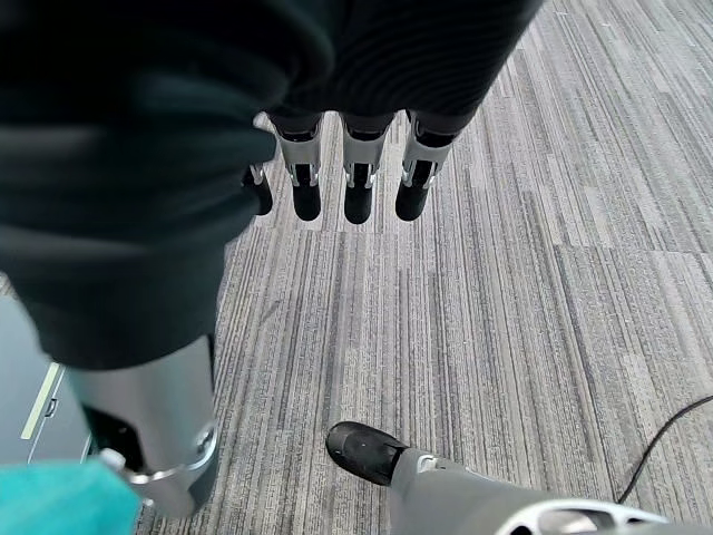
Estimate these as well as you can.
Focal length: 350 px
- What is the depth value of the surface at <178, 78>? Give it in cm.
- 4.7 cm
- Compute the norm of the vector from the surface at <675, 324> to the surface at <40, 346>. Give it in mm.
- 846 mm
